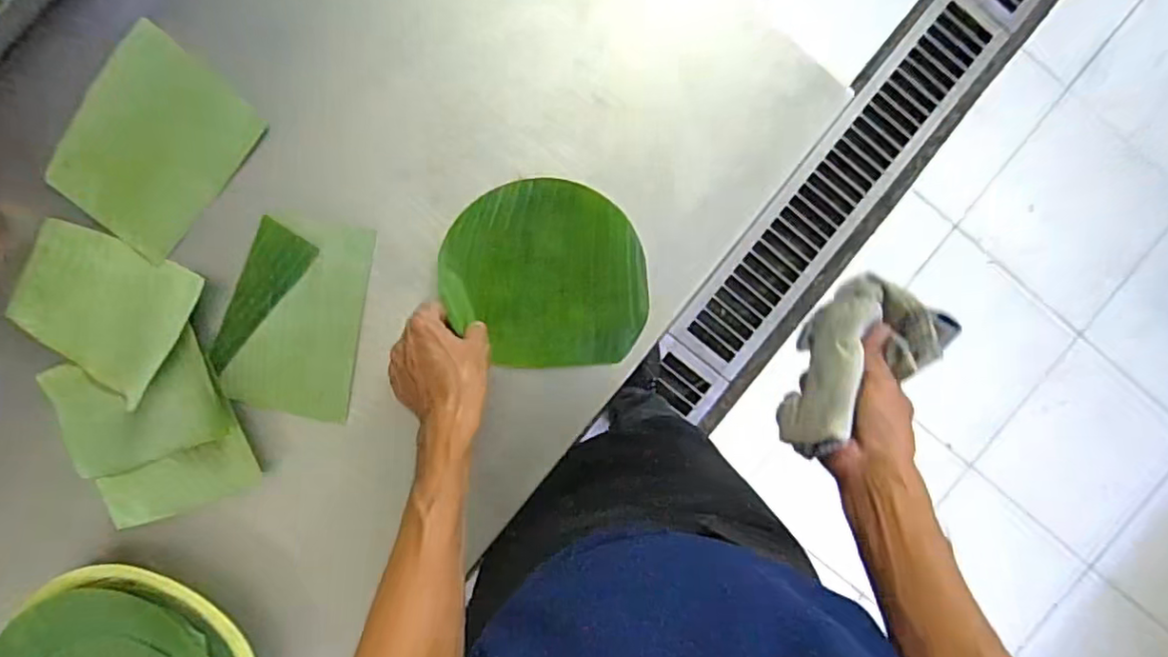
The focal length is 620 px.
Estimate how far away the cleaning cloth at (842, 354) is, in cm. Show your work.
Opposite edges: (919, 300), (780, 439)
Real span ≈ 16.1 cm
Span in the image = √((919 − 780)² + (439 − 300)²) = 197 px
Distance = focal length × real span / span in the image = 620 × 16.1 / 197 = 50.7 cm
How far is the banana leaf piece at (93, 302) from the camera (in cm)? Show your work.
Opposite edges: (27, 260), (176, 344)
Real span ≈ 15.1 cm
Span in the image = √((176 − 27)² + (344 − 260)²) = 171 px
Distance = focal length × real span / span in the image = 620 × 15.1 / 171 = 54.7 cm
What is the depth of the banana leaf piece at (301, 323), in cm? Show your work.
Opposite edges: (311, 222), (281, 414)
Real span ≈ 17.8 cm
Span in the image = √((311 − 281)² + (414 − 222)²) = 194 px
Distance = focal length × real span / span in the image = 620 × 17.8 / 194 = 56.9 cm
